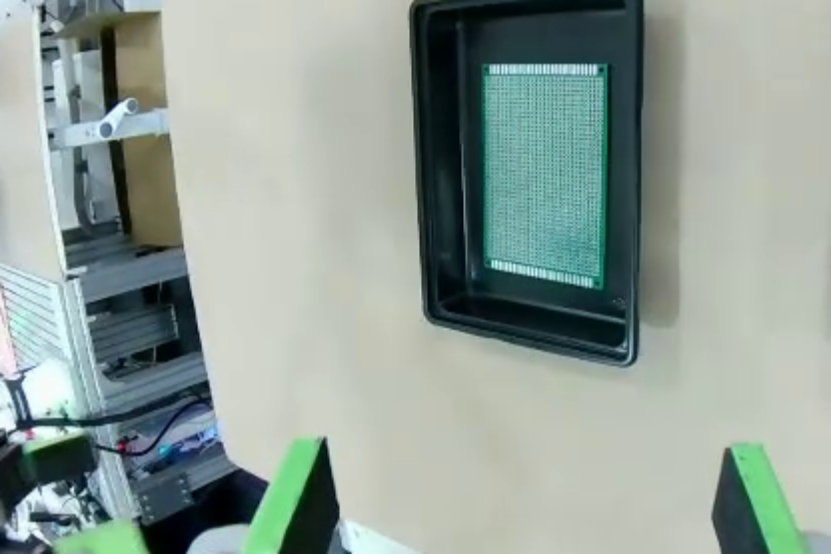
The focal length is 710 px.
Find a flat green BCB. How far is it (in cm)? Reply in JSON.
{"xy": [548, 175], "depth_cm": 38.7}
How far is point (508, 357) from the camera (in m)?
0.435
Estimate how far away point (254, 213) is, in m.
0.557
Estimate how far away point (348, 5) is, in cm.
44.9
